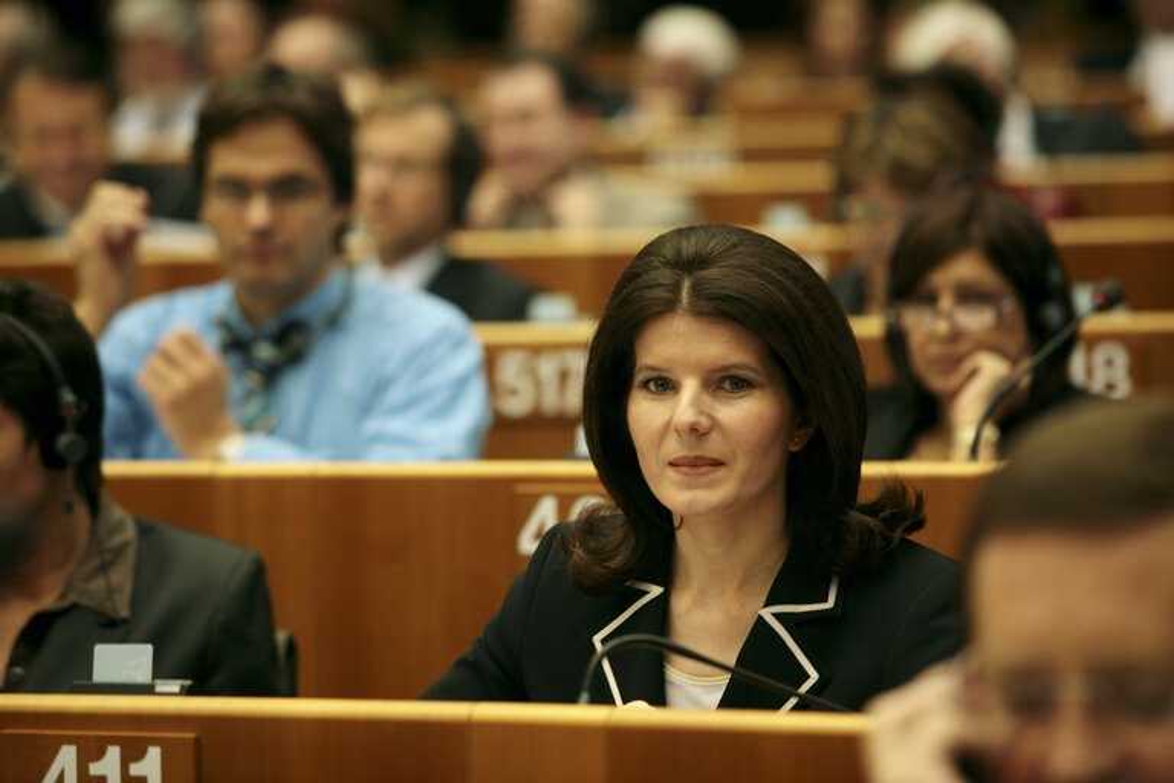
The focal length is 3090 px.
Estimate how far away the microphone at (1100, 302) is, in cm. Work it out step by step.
Edge pixels: (1122, 285), (967, 454)
True span parallel to the image plane ≈ 40.3 cm
Span in pixels = √((1122 − 967)² + (454 − 285)²) = 229 px
Distance from the camera = focal length × true span / span in pixels = 3090 × 40.3 / 229 = 543.8 cm
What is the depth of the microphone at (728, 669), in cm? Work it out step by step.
Edge pixels: (577, 702), (854, 711)
True span parallel to the image plane ≈ 29.8 cm
Span in pixels = √((854 − 577)² + (711 − 702)²) = 277 px
Distance from the camera = focal length × true span / span in pixels = 3090 × 29.8 / 277 = 332.4 cm
